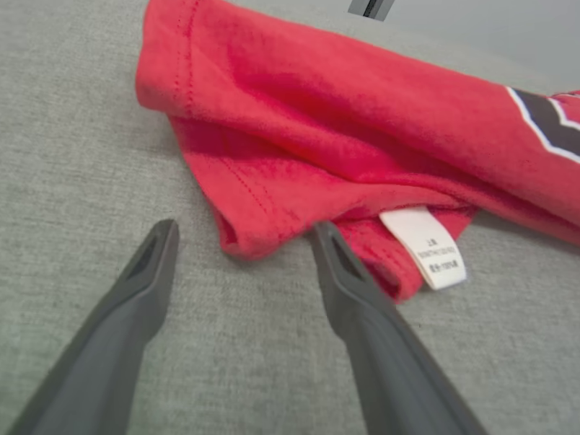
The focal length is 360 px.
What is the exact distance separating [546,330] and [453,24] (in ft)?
2.218

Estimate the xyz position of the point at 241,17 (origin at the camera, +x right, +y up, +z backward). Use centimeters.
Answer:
(-1.9, 7.8, -13.4)

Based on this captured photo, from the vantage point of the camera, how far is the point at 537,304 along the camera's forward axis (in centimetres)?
14.3

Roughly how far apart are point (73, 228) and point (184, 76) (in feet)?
0.207

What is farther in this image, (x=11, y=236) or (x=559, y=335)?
(x=559, y=335)

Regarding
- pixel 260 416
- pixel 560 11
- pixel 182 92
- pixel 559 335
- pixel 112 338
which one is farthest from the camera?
pixel 560 11

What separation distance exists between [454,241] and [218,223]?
9.7 centimetres

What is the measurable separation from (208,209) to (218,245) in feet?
0.051

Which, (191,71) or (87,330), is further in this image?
(191,71)

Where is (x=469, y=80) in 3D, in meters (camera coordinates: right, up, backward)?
(0.076, 0.058, -0.155)

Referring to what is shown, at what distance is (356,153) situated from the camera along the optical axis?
14.2 centimetres

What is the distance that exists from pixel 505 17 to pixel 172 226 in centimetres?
77.0

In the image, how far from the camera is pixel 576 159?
0.479ft

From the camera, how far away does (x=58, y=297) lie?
92mm

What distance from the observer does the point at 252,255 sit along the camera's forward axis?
0.109 metres

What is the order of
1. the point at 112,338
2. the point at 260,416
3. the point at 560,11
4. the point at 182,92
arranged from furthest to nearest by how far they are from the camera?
the point at 560,11
the point at 182,92
the point at 260,416
the point at 112,338

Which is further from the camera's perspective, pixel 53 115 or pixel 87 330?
pixel 53 115

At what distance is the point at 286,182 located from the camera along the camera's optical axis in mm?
135

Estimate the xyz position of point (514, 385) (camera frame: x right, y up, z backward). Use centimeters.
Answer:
(7.2, -5.4, -12.0)

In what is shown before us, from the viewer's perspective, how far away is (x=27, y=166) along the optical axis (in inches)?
4.41

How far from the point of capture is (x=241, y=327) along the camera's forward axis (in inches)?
4.07

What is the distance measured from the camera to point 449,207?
0.513 ft
